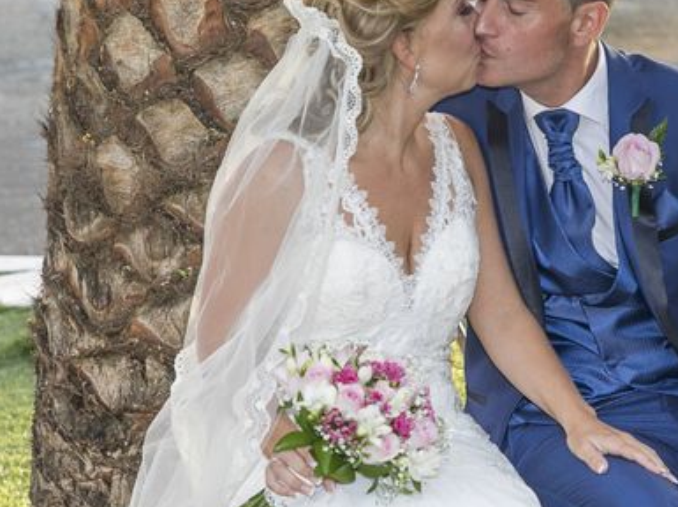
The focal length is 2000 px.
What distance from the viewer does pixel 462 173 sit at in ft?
14.4

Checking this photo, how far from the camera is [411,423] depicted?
12.1ft

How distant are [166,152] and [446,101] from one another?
654mm

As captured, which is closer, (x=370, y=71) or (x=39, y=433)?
(x=370, y=71)

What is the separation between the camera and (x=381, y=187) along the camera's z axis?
13.9 ft

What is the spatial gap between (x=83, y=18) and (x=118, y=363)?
82 centimetres

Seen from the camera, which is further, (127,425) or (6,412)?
(6,412)

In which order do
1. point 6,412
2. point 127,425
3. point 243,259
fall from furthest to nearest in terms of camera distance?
point 6,412 → point 127,425 → point 243,259

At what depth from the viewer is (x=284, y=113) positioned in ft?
13.5

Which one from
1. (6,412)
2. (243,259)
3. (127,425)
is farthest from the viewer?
(6,412)

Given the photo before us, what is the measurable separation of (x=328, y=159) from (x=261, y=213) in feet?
0.60

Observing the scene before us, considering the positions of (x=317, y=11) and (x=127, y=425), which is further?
(x=127, y=425)

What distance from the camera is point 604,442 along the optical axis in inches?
162

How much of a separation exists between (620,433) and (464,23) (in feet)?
3.02

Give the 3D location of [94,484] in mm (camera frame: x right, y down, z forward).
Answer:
(-598, 566, 4905)

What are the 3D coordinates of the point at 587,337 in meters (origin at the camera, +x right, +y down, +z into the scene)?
(0.55, 0.19, 4.44)

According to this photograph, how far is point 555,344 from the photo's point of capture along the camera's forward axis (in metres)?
4.48

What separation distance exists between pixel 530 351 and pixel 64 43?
55.5 inches

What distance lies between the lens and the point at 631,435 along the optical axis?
4.26m

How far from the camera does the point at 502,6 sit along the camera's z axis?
441cm

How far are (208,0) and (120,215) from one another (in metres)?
0.55

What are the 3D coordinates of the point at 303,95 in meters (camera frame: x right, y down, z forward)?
(-0.07, -0.32, 4.13)

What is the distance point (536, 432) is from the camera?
14.1 ft
